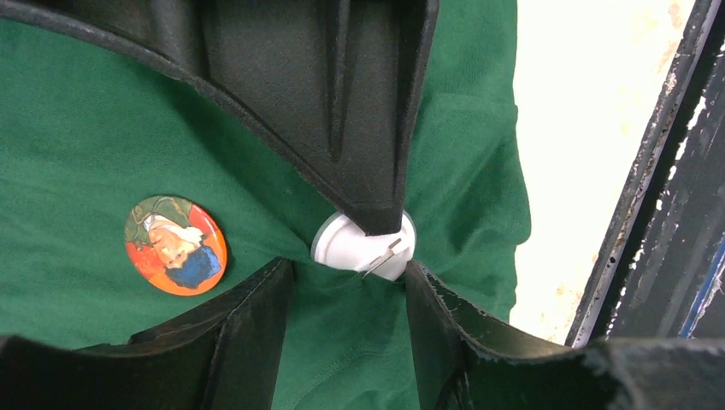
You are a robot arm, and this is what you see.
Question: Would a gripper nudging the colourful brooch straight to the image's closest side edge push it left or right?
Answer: Left.

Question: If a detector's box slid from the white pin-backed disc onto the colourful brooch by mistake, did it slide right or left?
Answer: Left.

